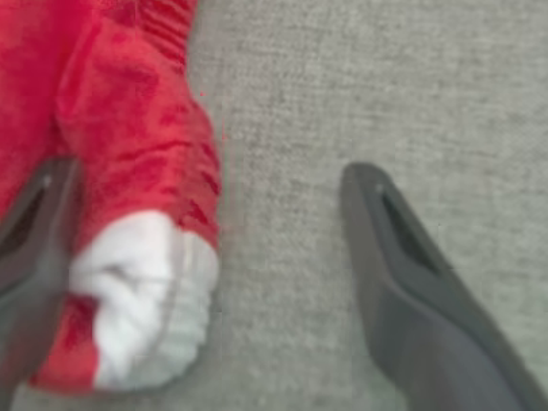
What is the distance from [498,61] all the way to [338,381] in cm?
6.3

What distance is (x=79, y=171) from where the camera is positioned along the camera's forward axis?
0.096 meters

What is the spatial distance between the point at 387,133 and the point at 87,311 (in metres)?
0.057

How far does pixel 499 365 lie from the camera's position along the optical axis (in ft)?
0.246

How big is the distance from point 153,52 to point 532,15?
7.2cm

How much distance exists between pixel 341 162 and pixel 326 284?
0.069 feet

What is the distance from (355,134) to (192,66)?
0.033 m

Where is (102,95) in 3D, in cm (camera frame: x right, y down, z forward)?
(-2.5, -1.6, 9.5)

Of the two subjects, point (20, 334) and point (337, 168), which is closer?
point (20, 334)

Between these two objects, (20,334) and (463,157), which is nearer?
(20,334)

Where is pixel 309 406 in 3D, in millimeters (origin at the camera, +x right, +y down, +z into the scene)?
(5, 27, 94)

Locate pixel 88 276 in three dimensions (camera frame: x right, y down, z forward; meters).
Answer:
(-0.025, 0.010, 0.089)

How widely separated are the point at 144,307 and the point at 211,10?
0.066 metres

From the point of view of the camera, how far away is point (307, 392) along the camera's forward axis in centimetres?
9.5

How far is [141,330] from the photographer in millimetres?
86

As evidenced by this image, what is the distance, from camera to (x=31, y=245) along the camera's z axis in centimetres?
8.3

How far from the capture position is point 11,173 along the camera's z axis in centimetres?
9.3

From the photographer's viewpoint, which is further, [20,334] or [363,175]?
[363,175]

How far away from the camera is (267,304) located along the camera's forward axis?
10.1 cm

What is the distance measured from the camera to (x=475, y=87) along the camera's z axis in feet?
0.382

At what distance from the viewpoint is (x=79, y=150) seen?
0.097 meters
